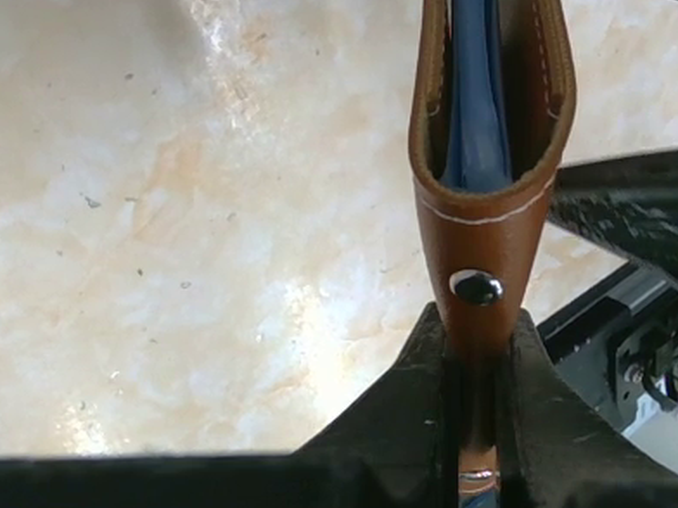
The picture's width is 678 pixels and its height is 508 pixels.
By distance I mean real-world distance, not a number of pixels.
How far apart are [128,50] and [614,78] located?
234 millimetres

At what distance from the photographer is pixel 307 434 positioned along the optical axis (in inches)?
13.58

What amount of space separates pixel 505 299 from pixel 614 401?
433mm

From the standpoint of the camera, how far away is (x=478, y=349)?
0.108 meters

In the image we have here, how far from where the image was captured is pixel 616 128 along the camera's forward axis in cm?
37.1

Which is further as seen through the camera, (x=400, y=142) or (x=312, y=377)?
(x=312, y=377)

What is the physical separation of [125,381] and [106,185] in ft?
0.245

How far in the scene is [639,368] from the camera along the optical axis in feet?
1.584

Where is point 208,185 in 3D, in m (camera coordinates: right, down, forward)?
(-0.042, -0.023, 0.263)

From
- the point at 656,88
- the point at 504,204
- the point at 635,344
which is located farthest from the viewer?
the point at 635,344

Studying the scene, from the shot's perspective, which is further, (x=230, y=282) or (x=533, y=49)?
(x=230, y=282)

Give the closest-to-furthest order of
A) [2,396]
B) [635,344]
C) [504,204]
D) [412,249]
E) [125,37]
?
1. [504,204]
2. [125,37]
3. [2,396]
4. [412,249]
5. [635,344]

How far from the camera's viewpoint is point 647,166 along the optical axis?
0.397ft

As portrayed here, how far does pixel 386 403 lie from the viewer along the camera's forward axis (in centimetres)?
9.4

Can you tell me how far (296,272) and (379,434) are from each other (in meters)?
0.217

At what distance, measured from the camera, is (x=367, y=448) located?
80 millimetres

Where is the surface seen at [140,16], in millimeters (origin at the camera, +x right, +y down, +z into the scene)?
(-56, -69, 227)

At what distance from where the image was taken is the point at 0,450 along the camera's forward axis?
267mm

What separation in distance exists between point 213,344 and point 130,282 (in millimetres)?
44

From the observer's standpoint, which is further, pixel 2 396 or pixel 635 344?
pixel 635 344

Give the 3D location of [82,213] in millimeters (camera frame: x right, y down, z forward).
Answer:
(-77, -13, 245)

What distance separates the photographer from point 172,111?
24.5 cm

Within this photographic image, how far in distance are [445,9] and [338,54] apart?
165 millimetres
